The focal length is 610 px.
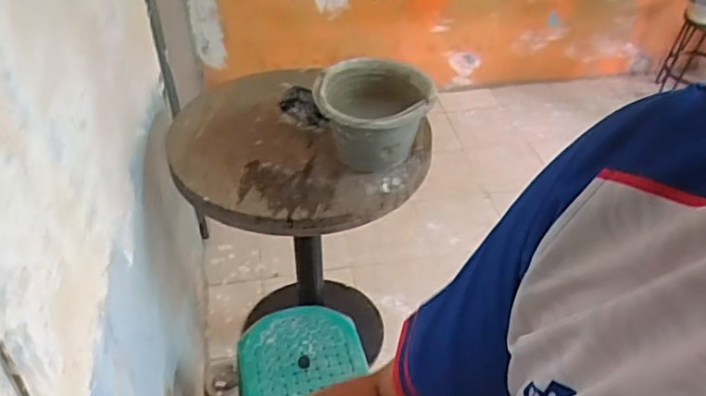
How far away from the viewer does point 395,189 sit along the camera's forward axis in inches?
51.50

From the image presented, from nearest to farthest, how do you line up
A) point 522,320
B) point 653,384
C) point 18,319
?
1. point 653,384
2. point 522,320
3. point 18,319

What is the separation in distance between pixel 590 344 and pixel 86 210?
878 mm

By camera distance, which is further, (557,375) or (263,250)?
(263,250)

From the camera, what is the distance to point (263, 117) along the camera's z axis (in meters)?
1.458

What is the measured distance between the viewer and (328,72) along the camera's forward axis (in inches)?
53.05

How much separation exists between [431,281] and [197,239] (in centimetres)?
90.8

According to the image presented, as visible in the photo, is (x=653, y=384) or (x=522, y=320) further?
(x=522, y=320)

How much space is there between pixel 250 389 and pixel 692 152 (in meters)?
1.127

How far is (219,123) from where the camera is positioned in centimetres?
144.5

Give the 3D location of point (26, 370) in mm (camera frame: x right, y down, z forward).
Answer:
(-339, 181, 657)

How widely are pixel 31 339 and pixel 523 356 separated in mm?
603

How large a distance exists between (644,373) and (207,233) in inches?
90.86

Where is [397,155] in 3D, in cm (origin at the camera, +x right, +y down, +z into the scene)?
(9.9, -9.1, 133.6)

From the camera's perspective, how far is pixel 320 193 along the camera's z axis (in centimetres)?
125.0

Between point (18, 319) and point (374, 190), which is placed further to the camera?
point (374, 190)

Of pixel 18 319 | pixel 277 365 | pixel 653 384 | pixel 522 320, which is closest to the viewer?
pixel 653 384

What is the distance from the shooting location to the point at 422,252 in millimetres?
2316

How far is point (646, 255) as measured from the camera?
0.765 ft

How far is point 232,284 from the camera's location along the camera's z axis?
7.108 ft

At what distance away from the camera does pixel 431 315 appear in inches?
15.17

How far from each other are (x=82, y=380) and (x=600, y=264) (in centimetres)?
76.5

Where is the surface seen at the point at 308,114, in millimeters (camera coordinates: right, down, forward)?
(-103, -198, 1475)
